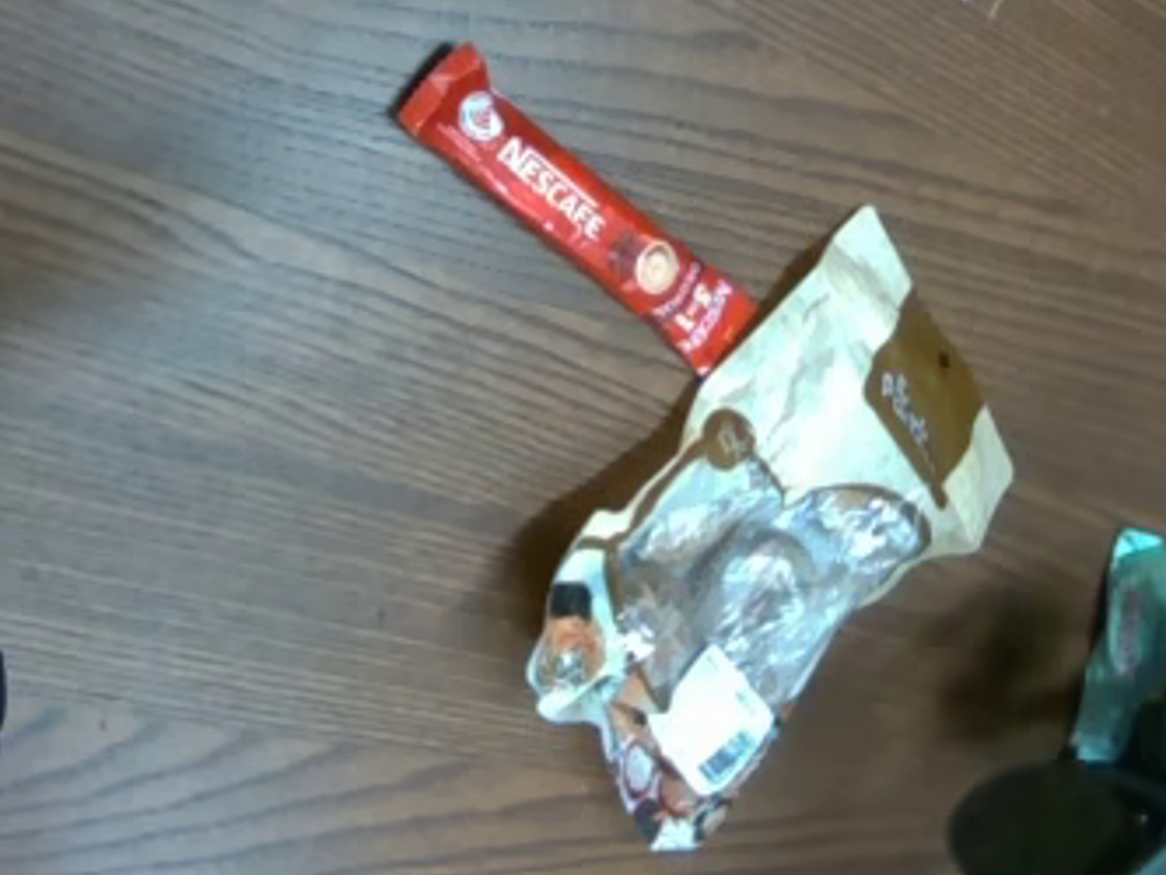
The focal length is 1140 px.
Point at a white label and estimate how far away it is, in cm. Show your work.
Position in the image: (716, 722)
Endpoints: (673, 762), (747, 688)
Span in the image = √((747 − 673)² + (762 − 688)²) = 105 px
Actual span ≈ 3.8 cm
Depth = focal length × actual span ÷ span in the image = 1140 × 3.8 ÷ 105 = 41.3 cm
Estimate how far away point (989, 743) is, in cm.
52.6
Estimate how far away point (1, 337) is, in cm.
32.3
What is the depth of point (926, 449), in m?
0.453
